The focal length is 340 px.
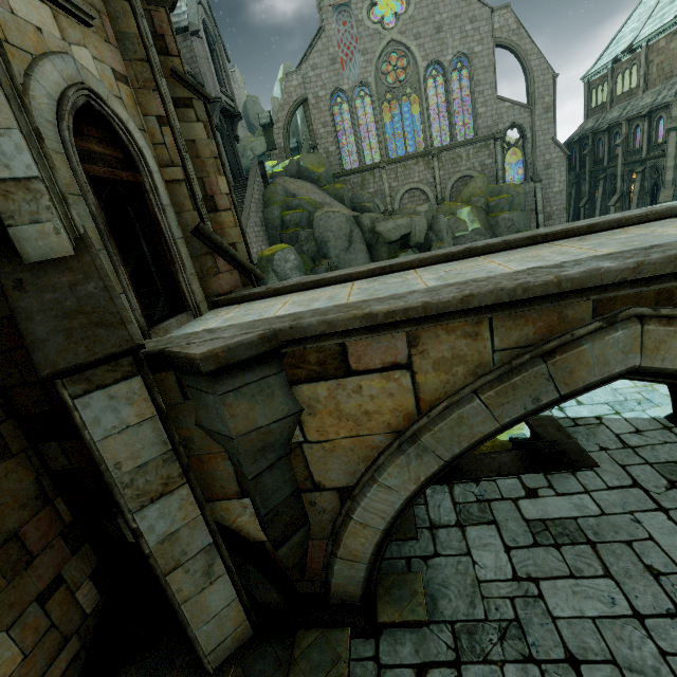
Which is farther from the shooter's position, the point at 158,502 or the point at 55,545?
the point at 55,545

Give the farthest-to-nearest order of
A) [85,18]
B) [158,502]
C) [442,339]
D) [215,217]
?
[215,217] > [85,18] > [158,502] > [442,339]

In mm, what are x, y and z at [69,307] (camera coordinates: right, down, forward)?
(-2944, -341, 3701)

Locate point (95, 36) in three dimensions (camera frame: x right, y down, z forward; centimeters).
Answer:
(-405, -504, 565)

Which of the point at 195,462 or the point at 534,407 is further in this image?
the point at 195,462

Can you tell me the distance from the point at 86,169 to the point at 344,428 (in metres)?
5.33

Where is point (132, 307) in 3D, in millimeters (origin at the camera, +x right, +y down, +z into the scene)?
(-3222, -489, 5301)

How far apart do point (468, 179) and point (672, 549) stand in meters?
34.0

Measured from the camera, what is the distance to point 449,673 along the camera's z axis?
4629mm

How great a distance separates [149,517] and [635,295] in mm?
6306

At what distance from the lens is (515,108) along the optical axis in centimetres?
3059

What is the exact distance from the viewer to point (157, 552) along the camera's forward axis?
4477mm

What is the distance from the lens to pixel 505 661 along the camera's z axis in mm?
4621

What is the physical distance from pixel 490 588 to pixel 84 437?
6330mm

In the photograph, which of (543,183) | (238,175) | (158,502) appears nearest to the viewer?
(158,502)

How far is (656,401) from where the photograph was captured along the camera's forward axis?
28.9ft

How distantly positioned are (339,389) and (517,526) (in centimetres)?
491

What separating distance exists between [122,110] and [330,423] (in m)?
6.44

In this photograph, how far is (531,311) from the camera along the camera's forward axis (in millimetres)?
3789

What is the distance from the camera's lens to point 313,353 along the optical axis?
13.9 feet

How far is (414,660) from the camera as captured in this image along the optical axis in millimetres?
4844

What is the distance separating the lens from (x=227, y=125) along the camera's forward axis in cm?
2866

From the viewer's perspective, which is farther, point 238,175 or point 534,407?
point 238,175
